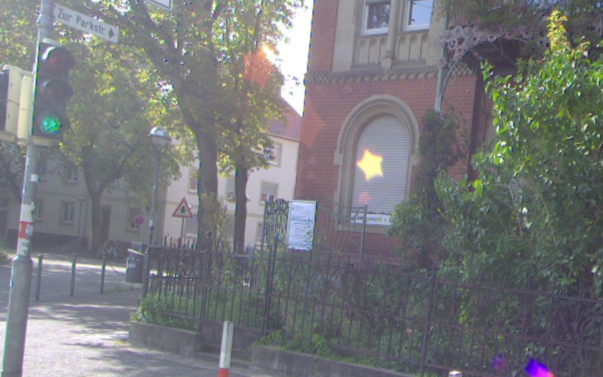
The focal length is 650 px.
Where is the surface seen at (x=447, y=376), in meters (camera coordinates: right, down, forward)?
(1.45, 1.80, 6.27)

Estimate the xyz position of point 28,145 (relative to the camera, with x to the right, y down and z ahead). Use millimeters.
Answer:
(-2416, -334, 6638)

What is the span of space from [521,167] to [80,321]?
8284mm

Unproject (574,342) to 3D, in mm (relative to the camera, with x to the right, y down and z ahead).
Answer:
(2470, 1320, 5506)

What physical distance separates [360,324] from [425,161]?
346cm

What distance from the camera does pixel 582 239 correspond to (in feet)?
18.4

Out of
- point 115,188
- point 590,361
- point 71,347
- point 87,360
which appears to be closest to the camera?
point 590,361

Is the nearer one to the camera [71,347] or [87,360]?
[87,360]

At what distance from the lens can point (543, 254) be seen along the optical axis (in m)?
5.85

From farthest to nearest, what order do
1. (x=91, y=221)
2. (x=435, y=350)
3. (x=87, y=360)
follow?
(x=91, y=221) → (x=87, y=360) → (x=435, y=350)

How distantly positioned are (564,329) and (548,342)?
42cm

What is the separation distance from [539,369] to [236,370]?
137 inches

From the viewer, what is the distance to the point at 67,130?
6501 mm

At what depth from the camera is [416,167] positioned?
13.3m

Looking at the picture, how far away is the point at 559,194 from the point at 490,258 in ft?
3.10

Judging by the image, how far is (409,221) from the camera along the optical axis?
34.3 ft

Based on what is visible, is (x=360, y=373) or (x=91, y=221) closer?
(x=360, y=373)

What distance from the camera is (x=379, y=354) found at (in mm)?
6711

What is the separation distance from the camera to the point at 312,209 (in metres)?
12.6

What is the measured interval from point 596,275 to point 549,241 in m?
0.94

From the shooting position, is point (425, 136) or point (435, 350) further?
point (425, 136)

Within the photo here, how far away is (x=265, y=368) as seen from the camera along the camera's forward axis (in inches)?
296

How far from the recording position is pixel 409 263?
1085cm
